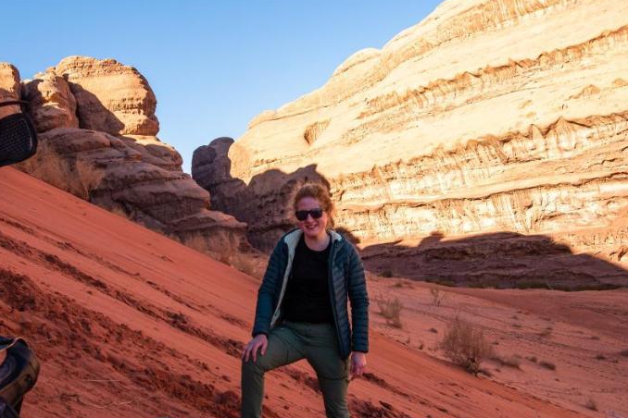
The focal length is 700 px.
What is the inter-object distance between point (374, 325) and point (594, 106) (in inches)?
641

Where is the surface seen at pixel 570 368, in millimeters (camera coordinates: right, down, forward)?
(4458, 2810, 12862)

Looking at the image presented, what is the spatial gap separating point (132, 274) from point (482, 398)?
4.41 metres

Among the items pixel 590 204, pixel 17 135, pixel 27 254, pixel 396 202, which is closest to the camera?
pixel 17 135

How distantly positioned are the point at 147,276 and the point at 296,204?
527cm

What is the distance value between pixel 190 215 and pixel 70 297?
1751 cm

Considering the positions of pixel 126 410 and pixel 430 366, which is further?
pixel 430 366

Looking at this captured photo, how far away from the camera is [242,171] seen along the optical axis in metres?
43.7

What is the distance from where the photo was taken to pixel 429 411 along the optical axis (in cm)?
662

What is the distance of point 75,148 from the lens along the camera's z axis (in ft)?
72.9

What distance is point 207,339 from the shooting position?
20.4 feet

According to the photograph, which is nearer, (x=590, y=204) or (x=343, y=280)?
(x=343, y=280)

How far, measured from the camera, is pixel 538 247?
25.1 meters

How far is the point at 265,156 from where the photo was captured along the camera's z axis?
1709 inches

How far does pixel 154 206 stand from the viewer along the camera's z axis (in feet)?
72.4

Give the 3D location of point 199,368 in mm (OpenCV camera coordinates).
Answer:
(-793, 1102, 4794)

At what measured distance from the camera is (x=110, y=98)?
37.7 metres

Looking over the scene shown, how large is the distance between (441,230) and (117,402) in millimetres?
26626

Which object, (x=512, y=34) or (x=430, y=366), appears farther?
(x=512, y=34)

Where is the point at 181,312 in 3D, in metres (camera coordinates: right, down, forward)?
(-1.36, 1.05, 7.06)

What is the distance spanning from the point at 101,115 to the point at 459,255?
19.2 metres

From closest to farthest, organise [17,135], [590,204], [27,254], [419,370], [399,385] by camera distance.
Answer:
[17,135]
[27,254]
[399,385]
[419,370]
[590,204]

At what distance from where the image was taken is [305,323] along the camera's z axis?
3.79 m
